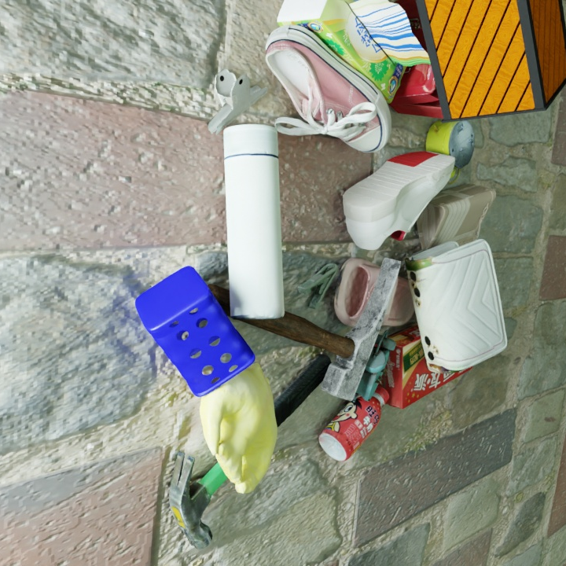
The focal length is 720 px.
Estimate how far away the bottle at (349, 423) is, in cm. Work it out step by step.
Edge pixels: (384, 388), (327, 454)
Actual size parallel to the image plane: about 14.0 cm
Size in pixels = sqrt((384 - 327)^2 + (454 - 388)^2) = 87 px
Distance from the camera = focal length * actual size / size in pixels = 720 * 14.0 / 87 = 115.9 cm
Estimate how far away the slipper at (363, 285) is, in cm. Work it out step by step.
Edge pixels: (334, 300), (412, 300)
Actual size parallel to the image plane: about 12.4 cm
Size in pixels = 412 - 334 = 78 px
Distance from the camera = focal length * actual size / size in pixels = 720 * 12.4 / 78 = 114.5 cm
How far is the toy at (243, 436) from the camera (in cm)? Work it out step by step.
Edge pixels: (248, 367), (248, 493)
Actual size parallel to the image plane: about 15.6 cm
Size in pixels = 493 - 367 = 126 px
Distance from the camera = focal length * actual size / size in pixels = 720 * 15.6 / 126 = 89.1 cm
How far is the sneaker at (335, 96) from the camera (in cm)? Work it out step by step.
Edge pixels: (298, 24), (298, 135)
Actual size parallel to the image plane: about 14.5 cm
Size in pixels = 135 - 24 = 111 px
Distance from the camera = focal length * actual size / size in pixels = 720 * 14.5 / 111 = 94.1 cm
